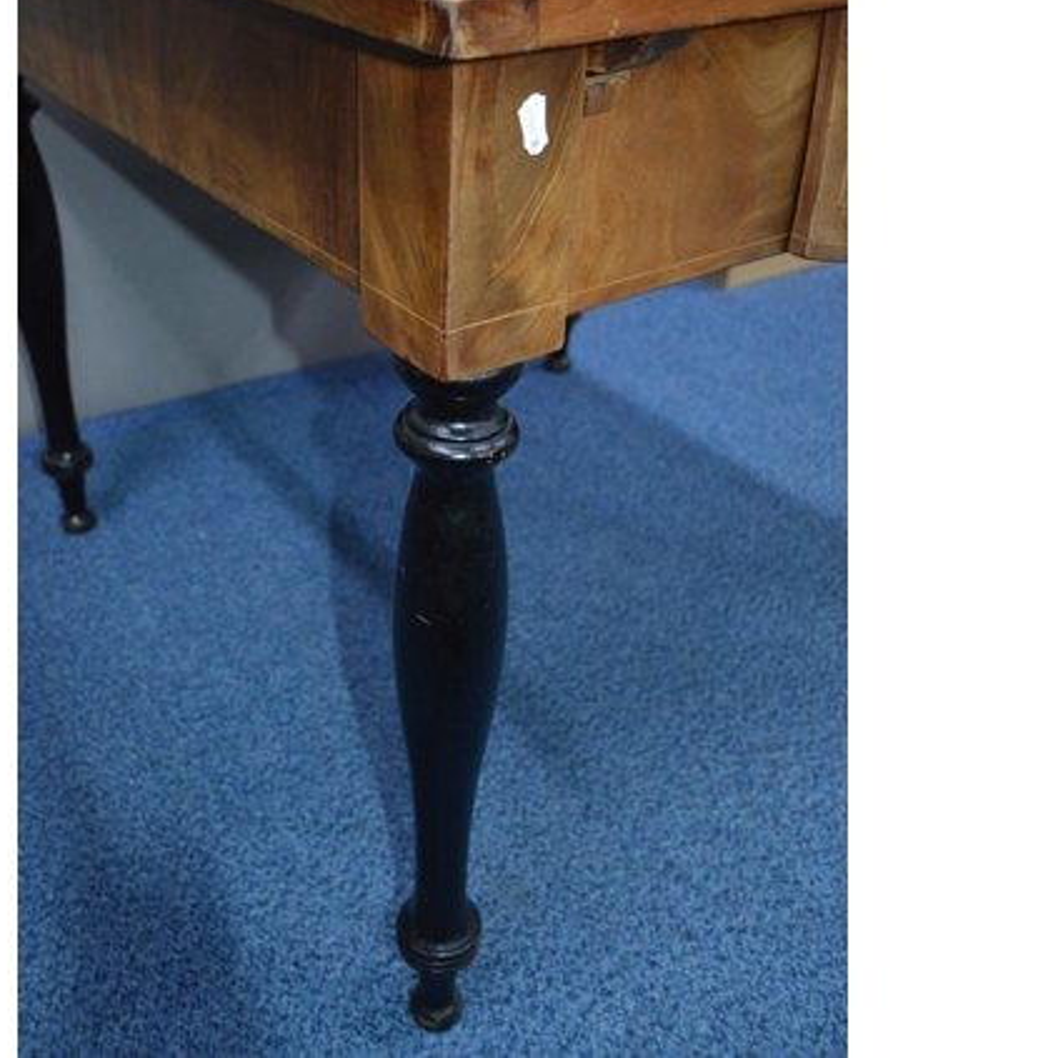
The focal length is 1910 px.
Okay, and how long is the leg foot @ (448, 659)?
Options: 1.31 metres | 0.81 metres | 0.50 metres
0.50 metres
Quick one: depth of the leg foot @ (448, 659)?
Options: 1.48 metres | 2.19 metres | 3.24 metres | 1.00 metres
1.48 metres
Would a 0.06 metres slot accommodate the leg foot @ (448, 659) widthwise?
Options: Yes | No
No
